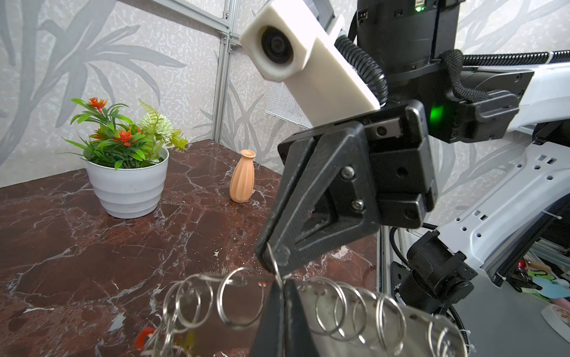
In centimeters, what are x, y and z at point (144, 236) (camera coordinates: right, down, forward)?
(-26.0, 10.2, 37.2)

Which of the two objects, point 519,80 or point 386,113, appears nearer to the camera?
point 386,113

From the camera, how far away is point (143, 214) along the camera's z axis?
404mm

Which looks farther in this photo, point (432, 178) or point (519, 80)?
point (519, 80)

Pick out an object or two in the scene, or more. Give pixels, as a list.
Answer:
- keyring (416,324)

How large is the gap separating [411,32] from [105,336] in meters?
0.43

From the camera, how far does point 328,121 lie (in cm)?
15.0

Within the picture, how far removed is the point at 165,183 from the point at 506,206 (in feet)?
2.22

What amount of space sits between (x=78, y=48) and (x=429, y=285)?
80.1 cm

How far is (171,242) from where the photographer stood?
1.240 feet

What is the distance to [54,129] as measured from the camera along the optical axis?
43.1cm

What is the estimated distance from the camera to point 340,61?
0.12 metres

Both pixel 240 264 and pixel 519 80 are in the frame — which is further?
pixel 240 264

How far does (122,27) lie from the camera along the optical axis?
468 millimetres

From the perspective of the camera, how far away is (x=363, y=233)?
0.13 m

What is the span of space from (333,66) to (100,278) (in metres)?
0.40

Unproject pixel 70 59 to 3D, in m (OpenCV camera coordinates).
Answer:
(-0.443, -0.230, 0.414)

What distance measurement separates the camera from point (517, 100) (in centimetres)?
17.4
